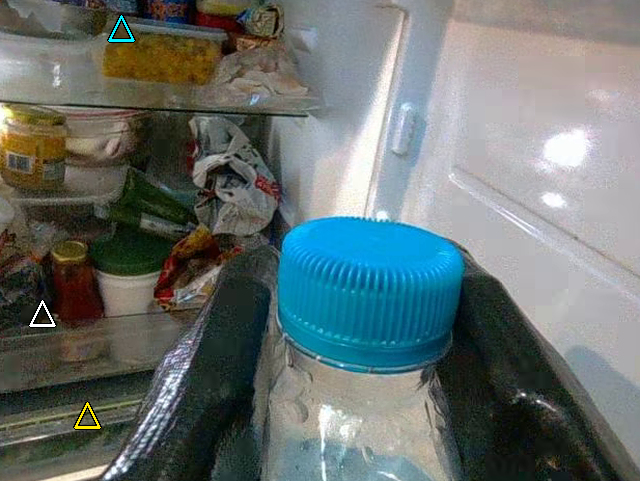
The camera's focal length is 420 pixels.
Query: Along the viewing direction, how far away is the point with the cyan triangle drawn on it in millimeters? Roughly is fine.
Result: 458 mm
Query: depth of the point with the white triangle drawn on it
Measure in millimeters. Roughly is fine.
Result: 485 mm
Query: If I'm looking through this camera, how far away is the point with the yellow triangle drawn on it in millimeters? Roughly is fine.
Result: 522 mm
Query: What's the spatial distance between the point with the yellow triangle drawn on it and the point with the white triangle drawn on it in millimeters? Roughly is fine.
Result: 142 mm
